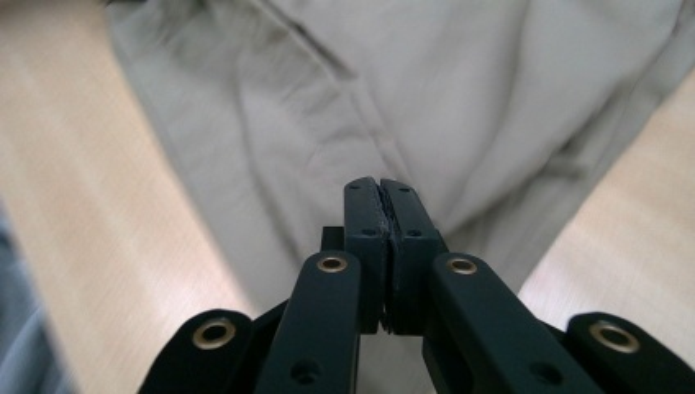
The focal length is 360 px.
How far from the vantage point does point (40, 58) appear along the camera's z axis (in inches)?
8.12

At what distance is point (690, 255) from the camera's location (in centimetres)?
11.8

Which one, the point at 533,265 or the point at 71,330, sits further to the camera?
the point at 71,330

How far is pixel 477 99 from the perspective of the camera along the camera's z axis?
0.444 feet

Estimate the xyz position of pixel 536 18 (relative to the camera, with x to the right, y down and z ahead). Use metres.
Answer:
(0.080, -0.075, 0.149)

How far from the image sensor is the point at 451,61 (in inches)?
5.77

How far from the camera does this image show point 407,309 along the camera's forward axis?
0.08 m

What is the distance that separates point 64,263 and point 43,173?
52 mm

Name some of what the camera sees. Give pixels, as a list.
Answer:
- shorts (328, 99)

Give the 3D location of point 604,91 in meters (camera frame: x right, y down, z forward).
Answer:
(0.090, -0.037, 0.124)

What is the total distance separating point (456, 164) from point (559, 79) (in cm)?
5.2

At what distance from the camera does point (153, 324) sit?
128 mm

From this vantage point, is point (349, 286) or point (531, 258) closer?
point (349, 286)

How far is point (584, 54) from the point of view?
0.443 feet

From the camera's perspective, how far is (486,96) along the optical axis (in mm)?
135

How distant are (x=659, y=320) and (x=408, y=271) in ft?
0.30

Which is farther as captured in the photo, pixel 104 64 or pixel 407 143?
pixel 104 64

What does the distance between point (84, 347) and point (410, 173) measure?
0.13 m
